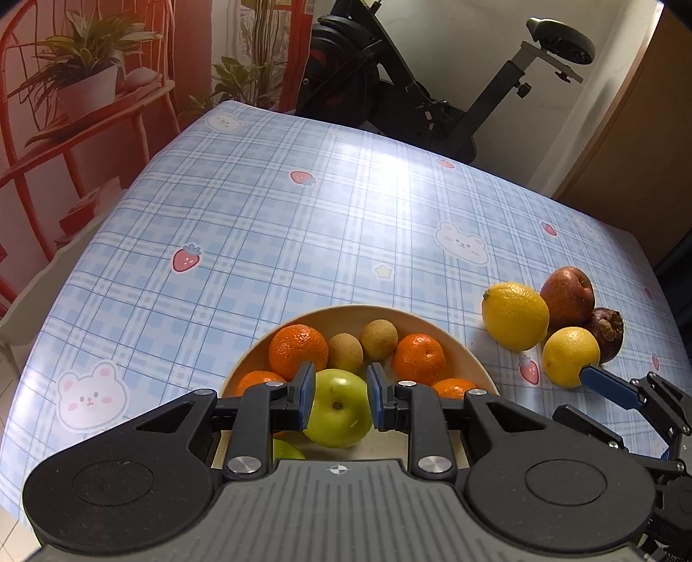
<question>Could you estimate how much farther the bowl at [454, 346] is from the camera than the green apple at [340, 411]? Report lengths in cm. Roughly is fine. Number only.</question>
<answer>7</answer>
<question>Find the distance between the table at [260, 225] and the camera. Report lengths in cm. Roughly is fine. Number only.</question>
<answer>29</answer>
<question>From the camera, how far is the point at [367, 262]? Report lengths in cm. Roughly is fine. Number only.</question>
<answer>29</answer>
<question>What's the distance to the point at [556, 383] from the camera position? Report lengths in cm. Roughly is fine. Number only.</question>
<answer>23</answer>
<question>So is the point at [495, 297] further from the camera than 10 cm, would you say? Write 1 for yes and 0 for no.</question>
<answer>1</answer>
<question>Tell me which of the point at [242, 317] and the point at [148, 142] is more distant from the lens.</question>
<answer>point at [148, 142]</answer>
<question>Say the depth of the point at [472, 399]. Report lengths in cm. Roughly is fine. Number only.</question>
<answer>9</answer>
